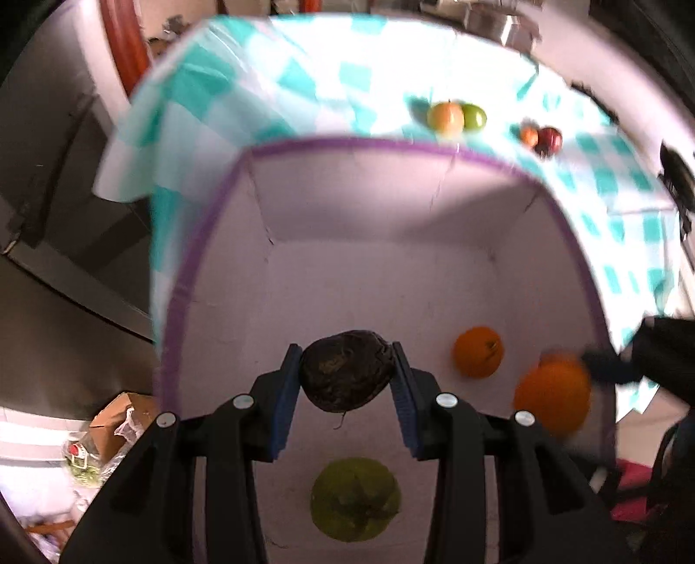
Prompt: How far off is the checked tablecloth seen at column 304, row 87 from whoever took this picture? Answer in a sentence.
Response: Judging by eye, the checked tablecloth seen at column 304, row 87 is 0.227 m from the camera.

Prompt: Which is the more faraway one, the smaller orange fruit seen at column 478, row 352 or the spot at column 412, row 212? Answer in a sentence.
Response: Seen from the camera, of the smaller orange fruit seen at column 478, row 352 and the spot at column 412, row 212 the further one is the spot at column 412, row 212.

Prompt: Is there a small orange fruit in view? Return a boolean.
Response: True

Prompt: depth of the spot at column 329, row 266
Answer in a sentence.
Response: The spot at column 329, row 266 sits 0.243 m from the camera.

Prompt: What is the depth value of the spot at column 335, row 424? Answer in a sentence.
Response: The camera sees the spot at column 335, row 424 at a depth of 0.188 m.

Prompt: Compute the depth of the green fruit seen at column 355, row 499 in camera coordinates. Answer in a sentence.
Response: The depth of the green fruit seen at column 355, row 499 is 0.122 m.

